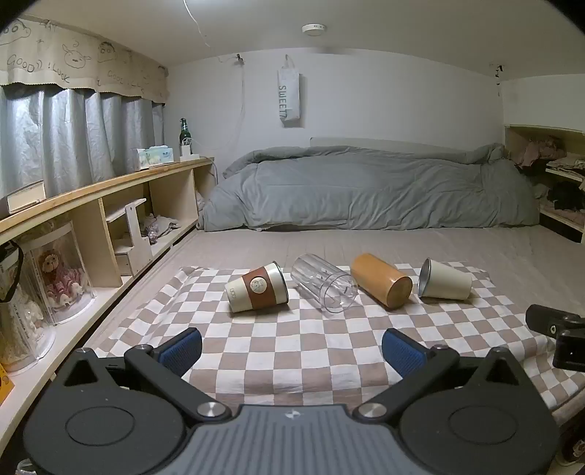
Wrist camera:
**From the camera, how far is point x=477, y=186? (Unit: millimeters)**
1231

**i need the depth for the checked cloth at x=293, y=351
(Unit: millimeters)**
402

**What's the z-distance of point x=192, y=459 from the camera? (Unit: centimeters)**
4.2

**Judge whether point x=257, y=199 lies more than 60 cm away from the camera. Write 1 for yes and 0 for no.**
1

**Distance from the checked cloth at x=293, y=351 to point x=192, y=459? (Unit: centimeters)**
37.1

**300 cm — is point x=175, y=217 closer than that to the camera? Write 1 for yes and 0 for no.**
1

